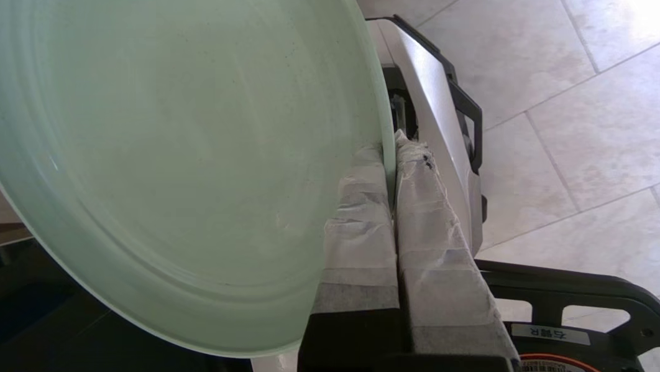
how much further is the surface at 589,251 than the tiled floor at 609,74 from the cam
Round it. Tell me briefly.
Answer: Around 20 centimetres, I think.
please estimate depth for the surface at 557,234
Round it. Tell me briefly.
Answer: About 111 centimetres from the camera.
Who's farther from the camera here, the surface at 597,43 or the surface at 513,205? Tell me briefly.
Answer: The surface at 513,205, it's more distant.
